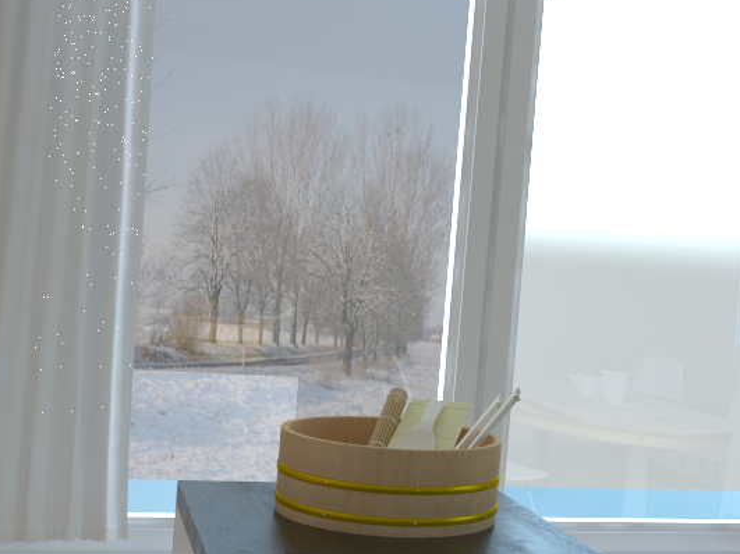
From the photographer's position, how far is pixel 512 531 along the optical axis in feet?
6.62

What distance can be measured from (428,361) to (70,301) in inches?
39.6

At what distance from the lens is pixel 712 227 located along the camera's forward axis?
147 inches

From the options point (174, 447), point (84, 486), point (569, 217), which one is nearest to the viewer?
point (84, 486)

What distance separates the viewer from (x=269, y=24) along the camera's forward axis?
3.40 m

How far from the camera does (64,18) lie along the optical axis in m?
3.12

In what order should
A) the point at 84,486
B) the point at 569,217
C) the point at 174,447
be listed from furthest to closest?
the point at 569,217 > the point at 174,447 > the point at 84,486

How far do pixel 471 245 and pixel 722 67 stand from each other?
99 centimetres

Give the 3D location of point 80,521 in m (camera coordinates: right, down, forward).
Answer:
(-0.72, 0.61, 3.17)

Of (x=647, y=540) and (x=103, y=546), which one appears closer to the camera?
(x=103, y=546)

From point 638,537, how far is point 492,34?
61.6 inches

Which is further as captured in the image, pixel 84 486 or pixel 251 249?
pixel 251 249

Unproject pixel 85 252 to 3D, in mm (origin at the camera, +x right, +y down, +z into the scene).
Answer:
(-696, -60, 3134)

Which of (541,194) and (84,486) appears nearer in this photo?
(84,486)

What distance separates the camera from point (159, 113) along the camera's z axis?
335 centimetres

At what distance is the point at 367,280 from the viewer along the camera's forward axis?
3.49m

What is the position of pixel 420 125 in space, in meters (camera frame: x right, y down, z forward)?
(0.14, -0.43, 3.51)

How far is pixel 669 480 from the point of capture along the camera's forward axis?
3.72 meters

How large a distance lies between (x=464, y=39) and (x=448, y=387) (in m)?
1.00

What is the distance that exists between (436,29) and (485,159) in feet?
1.29

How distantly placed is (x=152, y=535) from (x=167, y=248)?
764 millimetres

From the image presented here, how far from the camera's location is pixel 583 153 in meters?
3.62

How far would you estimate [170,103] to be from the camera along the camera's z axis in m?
3.36
